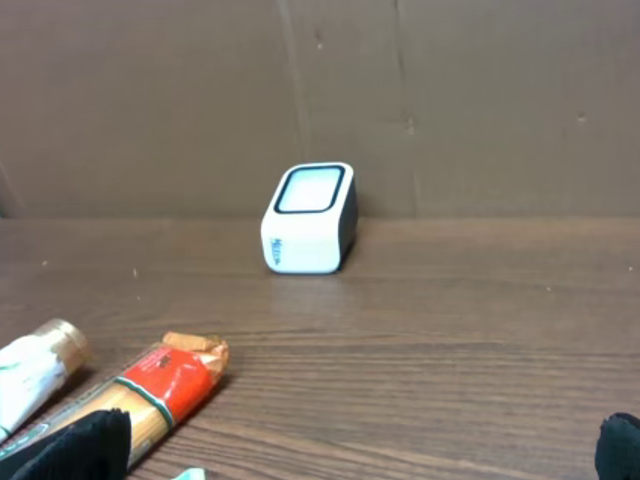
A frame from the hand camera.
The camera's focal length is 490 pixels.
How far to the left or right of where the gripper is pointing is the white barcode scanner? left 0.06 m
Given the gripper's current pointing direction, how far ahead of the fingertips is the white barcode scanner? 0.42 m
